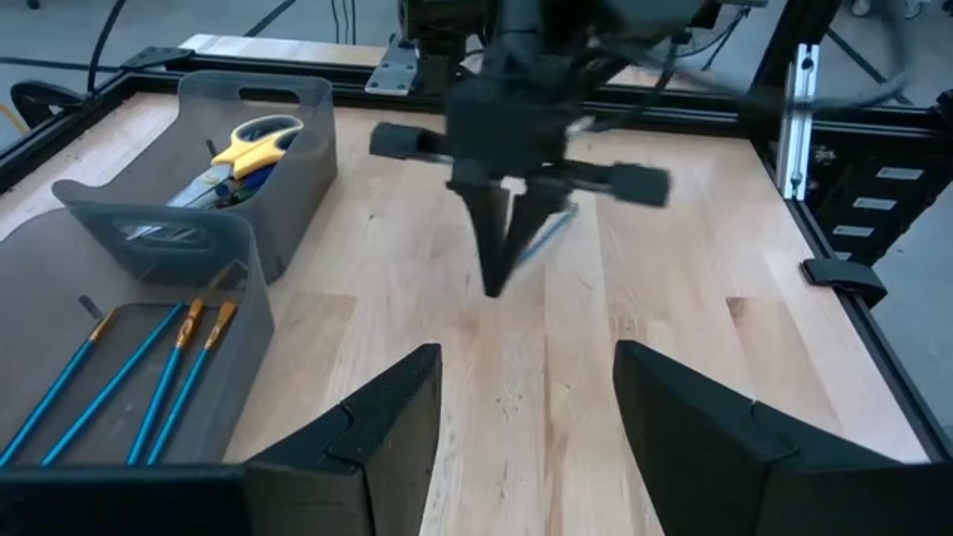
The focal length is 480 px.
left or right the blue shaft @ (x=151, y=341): left
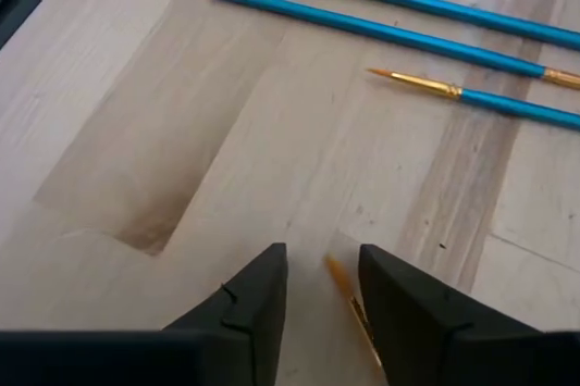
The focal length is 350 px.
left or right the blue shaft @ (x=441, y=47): right
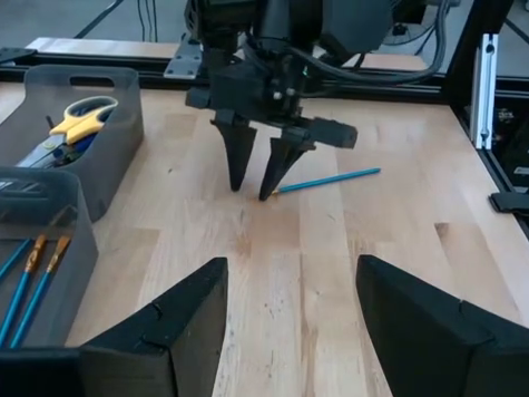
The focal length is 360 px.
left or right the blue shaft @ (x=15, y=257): left
